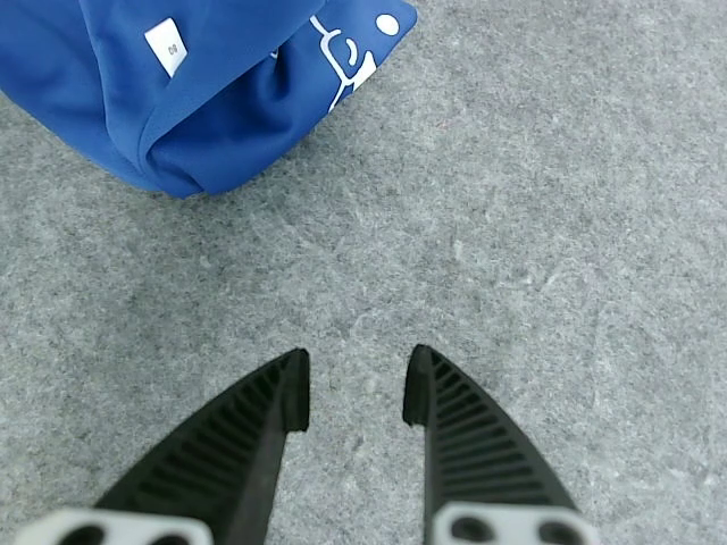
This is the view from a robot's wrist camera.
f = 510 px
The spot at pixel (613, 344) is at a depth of 25 cm.
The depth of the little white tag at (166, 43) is 19 cm.
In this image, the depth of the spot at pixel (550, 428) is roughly 24 cm.
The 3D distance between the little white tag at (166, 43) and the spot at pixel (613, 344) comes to 24 cm.
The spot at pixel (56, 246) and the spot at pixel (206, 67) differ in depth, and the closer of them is the spot at pixel (206, 67).
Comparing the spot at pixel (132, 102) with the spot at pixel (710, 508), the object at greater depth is the spot at pixel (710, 508).
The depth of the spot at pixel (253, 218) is 24 cm.
